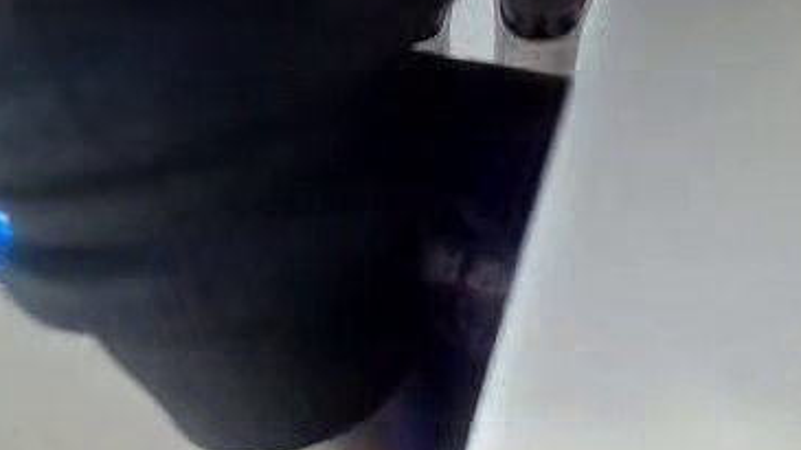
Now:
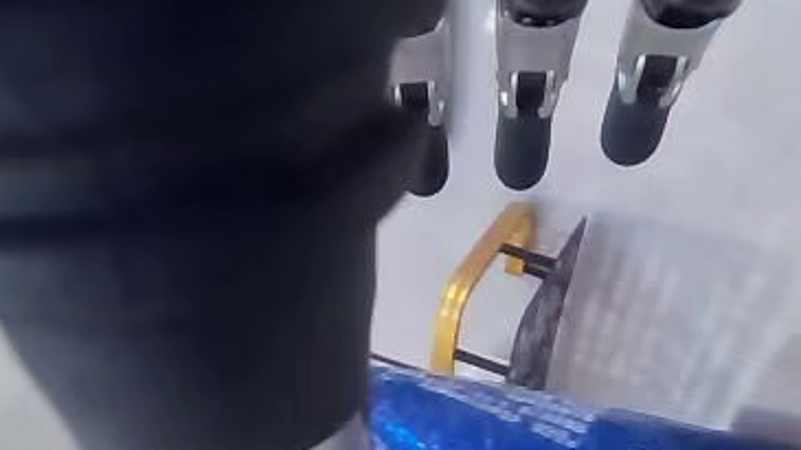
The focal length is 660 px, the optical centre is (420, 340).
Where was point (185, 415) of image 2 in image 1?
on the gripper
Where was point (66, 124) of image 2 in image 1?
on the gripper
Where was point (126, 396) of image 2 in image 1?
on the gripper
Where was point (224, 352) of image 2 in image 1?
on the gripper
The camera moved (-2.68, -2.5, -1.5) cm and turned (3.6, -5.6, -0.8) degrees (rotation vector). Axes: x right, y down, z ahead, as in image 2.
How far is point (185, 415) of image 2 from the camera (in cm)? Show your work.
Same point in image 1: it moves with the camera, so can't triangulate
Estimated depth ≈ 6.3 cm
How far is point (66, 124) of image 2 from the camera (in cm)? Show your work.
Same point in image 1: it moves with the camera, so can't triangulate
Estimated depth ≈ 4.7 cm
